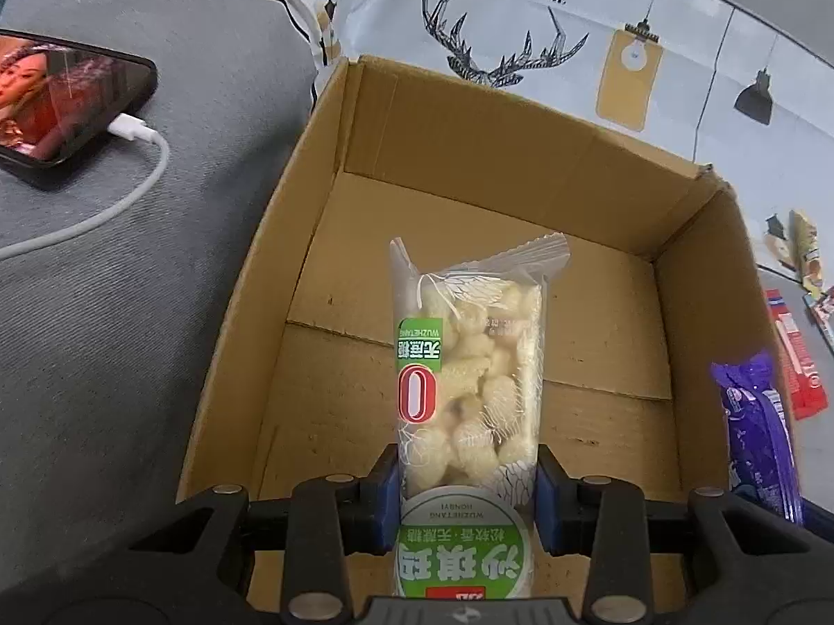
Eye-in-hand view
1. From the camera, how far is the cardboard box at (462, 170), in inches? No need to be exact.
14
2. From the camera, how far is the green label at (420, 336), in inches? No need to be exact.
5
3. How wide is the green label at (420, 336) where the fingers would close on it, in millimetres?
11
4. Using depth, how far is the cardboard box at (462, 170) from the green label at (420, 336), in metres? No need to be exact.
0.25
